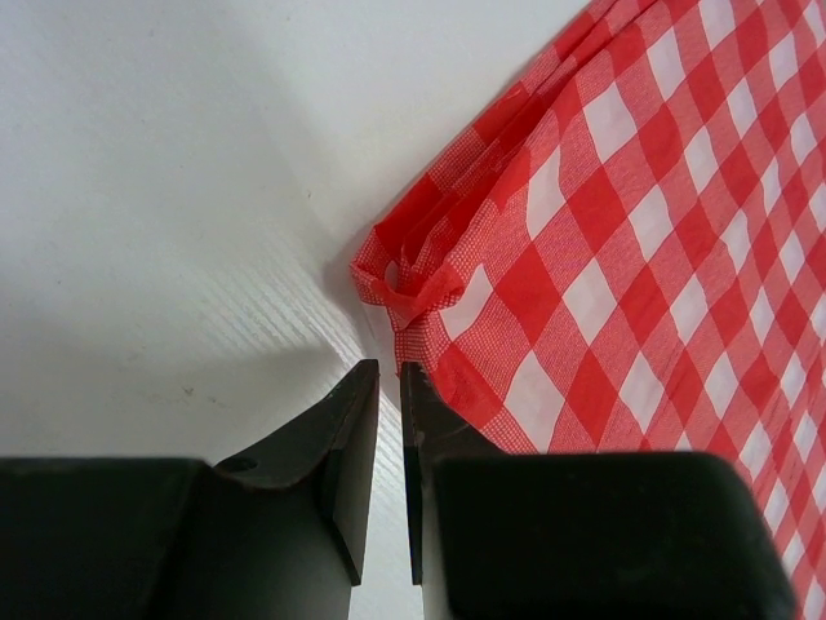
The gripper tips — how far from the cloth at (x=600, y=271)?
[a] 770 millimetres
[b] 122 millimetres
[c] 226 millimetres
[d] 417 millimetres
b

